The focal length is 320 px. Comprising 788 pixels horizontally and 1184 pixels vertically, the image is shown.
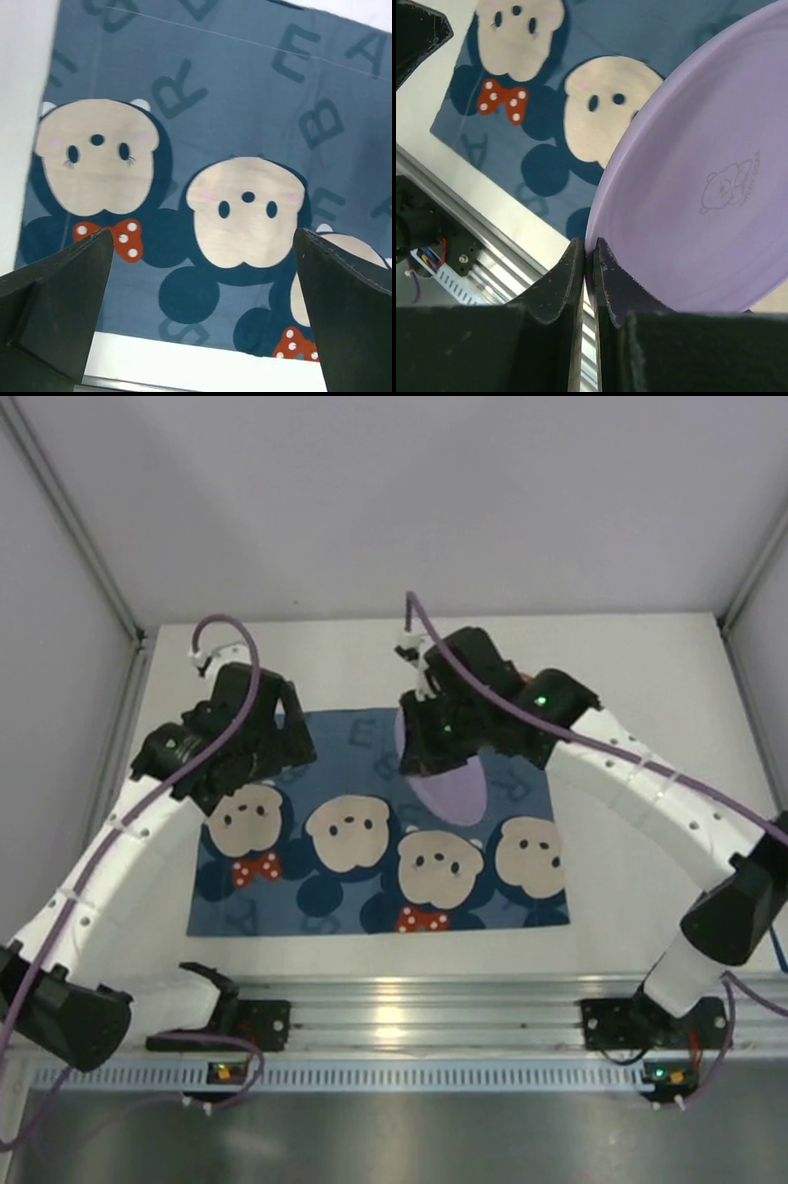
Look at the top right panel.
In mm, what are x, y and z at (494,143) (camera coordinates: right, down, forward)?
(-138, -74, 457)

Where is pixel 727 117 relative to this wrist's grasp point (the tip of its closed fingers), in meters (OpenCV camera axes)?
(0.065, -0.059, 0.001)

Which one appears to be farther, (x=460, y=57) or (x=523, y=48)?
(x=460, y=57)

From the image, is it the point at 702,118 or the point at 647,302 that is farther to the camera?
the point at 702,118

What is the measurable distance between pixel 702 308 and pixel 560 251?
0.861 ft

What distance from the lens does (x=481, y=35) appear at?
17.27 inches

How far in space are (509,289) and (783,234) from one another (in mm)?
392

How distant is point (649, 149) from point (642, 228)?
1.87 inches

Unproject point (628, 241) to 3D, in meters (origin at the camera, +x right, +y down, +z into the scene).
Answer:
(0.019, 0.023, 0.162)

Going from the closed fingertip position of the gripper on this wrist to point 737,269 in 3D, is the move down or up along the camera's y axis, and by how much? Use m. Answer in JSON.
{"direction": "down", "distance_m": 0.029}

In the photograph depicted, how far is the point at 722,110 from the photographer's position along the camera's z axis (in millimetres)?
145

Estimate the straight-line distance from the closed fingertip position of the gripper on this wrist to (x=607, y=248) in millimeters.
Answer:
25

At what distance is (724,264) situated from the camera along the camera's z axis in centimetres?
21.0

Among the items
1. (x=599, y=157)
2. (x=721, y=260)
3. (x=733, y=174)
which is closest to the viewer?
(x=733, y=174)

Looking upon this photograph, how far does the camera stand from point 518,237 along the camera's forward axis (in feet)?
1.536

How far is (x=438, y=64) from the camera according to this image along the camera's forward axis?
476mm

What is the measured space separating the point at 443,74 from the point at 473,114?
0.080 meters

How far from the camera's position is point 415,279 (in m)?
0.568

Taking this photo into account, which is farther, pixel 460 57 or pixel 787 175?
pixel 460 57

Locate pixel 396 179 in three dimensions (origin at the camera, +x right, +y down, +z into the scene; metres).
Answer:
(-0.329, -0.028, 0.539)

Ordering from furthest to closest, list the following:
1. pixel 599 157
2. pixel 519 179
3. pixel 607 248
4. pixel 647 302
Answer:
1. pixel 519 179
2. pixel 599 157
3. pixel 607 248
4. pixel 647 302

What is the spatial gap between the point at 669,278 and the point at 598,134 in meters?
0.240

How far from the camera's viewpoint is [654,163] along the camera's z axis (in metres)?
0.144

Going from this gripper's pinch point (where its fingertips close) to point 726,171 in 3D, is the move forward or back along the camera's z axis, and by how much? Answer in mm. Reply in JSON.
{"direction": "forward", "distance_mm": 24}

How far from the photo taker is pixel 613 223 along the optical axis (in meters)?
0.145

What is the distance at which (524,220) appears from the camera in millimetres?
459

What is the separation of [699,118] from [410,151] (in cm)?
52.0
